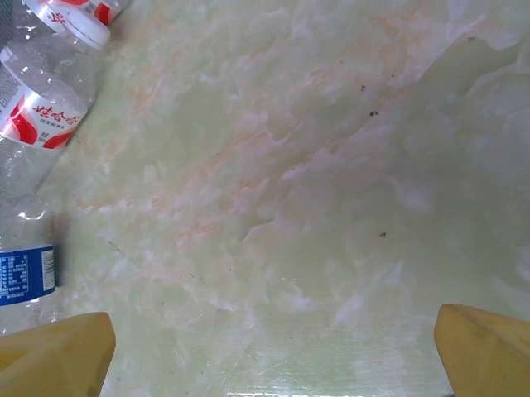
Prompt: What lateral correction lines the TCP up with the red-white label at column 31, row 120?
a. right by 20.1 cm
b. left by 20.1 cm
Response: b. left by 20.1 cm

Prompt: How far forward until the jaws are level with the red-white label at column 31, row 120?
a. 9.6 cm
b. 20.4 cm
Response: b. 20.4 cm

